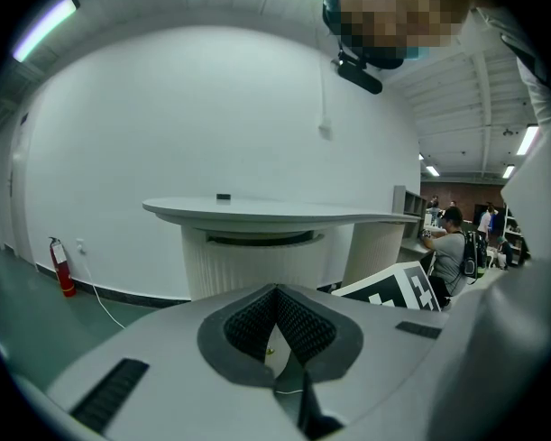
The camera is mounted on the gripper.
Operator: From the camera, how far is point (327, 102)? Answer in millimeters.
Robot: 787 millimeters
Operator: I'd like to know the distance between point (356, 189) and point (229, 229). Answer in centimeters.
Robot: 113 centimeters
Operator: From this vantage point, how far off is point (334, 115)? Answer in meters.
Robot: 0.82 meters
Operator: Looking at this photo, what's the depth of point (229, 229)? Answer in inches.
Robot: 6 inches
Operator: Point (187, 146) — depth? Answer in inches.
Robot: 23 inches
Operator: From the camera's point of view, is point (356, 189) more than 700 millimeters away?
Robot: yes
